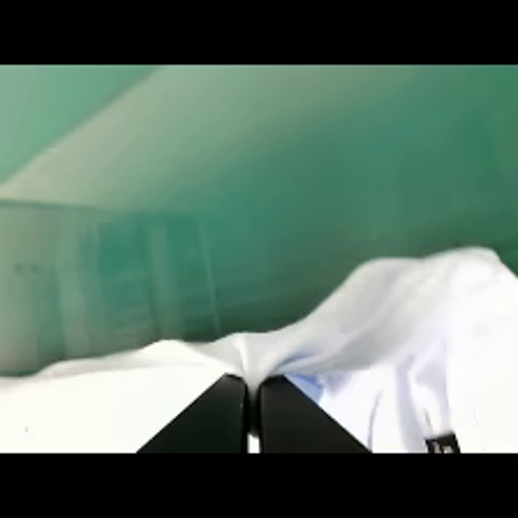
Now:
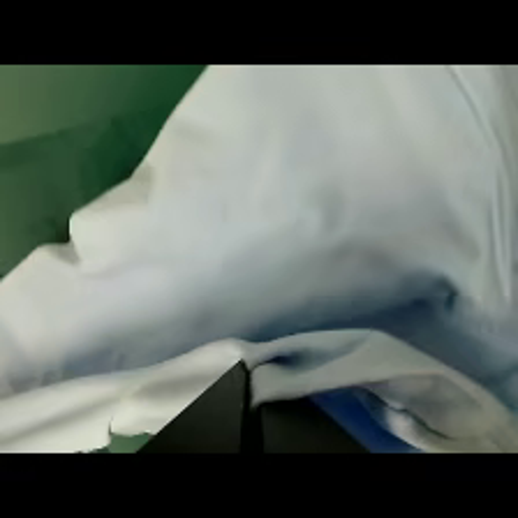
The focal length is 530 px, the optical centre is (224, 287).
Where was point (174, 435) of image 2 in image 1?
on the gripper
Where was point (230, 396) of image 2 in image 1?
on the gripper
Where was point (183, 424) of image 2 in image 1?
on the gripper
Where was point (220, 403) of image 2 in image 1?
on the gripper
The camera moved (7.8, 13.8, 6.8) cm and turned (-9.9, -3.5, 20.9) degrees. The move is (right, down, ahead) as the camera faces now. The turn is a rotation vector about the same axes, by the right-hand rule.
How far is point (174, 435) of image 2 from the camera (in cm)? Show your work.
Same point in image 1: it moves with the camera, so can't triangulate
Depth by eye ≈ 11.4 cm
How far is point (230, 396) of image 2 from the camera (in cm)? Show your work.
Same point in image 1: it moves with the camera, so can't triangulate
Depth by eye ≈ 13.4 cm
